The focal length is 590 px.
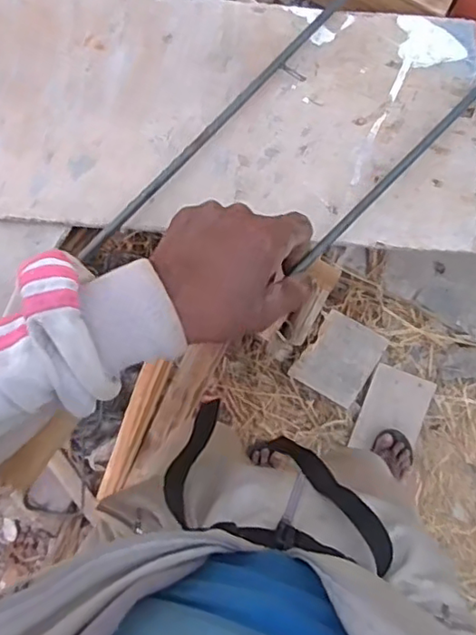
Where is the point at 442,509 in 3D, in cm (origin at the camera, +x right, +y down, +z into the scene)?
(49.9, 46.3, 146.0)

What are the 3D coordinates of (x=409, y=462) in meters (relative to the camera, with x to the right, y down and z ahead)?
(0.400, 0.332, 1.387)

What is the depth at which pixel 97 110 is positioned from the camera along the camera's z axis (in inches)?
18.20

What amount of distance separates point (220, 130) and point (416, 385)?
45.79 inches

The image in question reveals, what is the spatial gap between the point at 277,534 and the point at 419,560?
127 millimetres

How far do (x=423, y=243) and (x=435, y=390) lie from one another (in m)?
1.118

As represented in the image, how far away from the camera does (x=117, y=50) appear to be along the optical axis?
470mm

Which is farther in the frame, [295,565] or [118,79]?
[118,79]

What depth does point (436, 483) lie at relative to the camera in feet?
4.810

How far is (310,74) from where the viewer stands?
0.471 m

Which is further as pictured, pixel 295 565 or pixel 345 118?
pixel 345 118

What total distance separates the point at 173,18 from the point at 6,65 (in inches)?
5.48

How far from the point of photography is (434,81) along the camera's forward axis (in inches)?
18.38

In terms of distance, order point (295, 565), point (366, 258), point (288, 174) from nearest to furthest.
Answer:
point (295, 565)
point (288, 174)
point (366, 258)

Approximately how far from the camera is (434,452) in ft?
4.815

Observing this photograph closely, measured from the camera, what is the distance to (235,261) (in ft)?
1.181

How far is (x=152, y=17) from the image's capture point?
474mm

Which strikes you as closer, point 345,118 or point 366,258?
point 345,118

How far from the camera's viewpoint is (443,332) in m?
1.474

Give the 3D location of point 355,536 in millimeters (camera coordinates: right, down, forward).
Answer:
(93, 170, 472)

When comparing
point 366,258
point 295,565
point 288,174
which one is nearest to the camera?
point 295,565

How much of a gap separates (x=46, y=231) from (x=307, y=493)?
12.13 inches

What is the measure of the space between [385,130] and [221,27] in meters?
0.160
